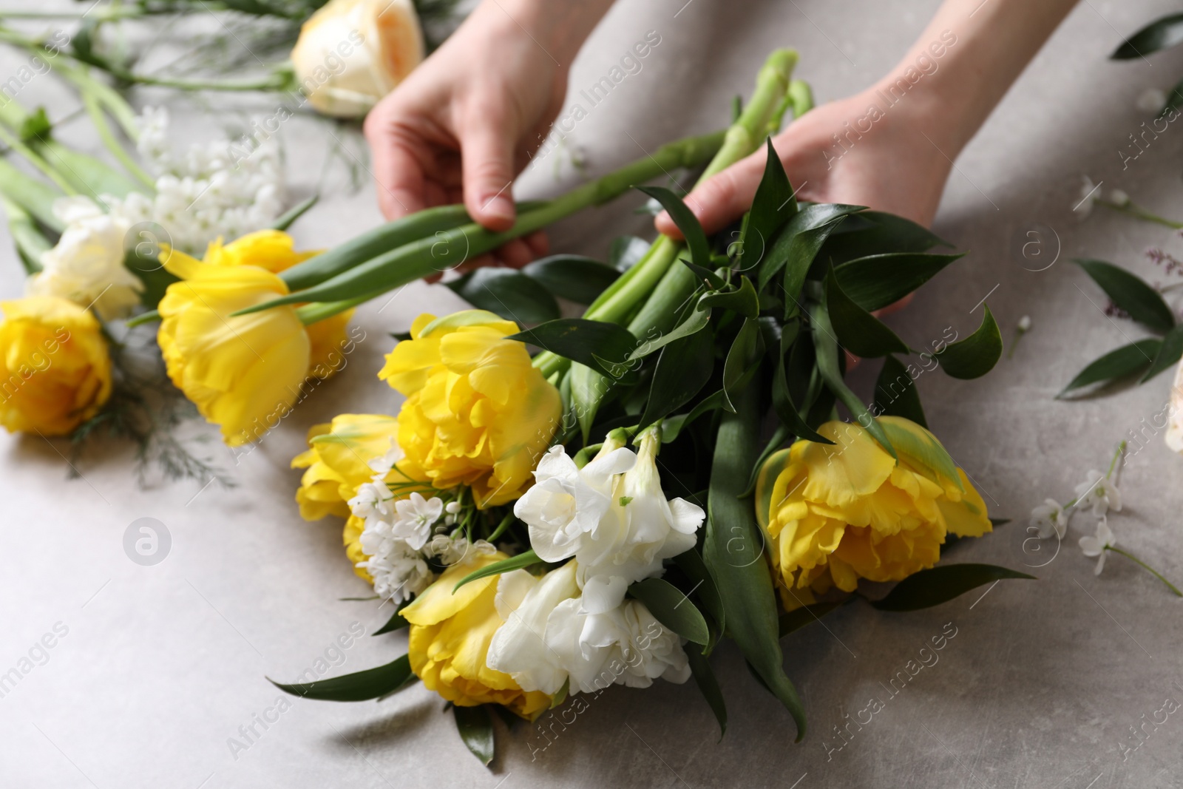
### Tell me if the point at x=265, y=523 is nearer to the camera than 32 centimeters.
No

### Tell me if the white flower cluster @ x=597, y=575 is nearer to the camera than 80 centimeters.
Yes

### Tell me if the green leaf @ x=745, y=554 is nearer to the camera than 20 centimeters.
No

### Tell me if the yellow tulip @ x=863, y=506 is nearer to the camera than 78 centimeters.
Yes

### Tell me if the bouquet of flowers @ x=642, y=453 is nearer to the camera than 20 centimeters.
No

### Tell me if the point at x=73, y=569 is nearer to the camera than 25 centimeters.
No

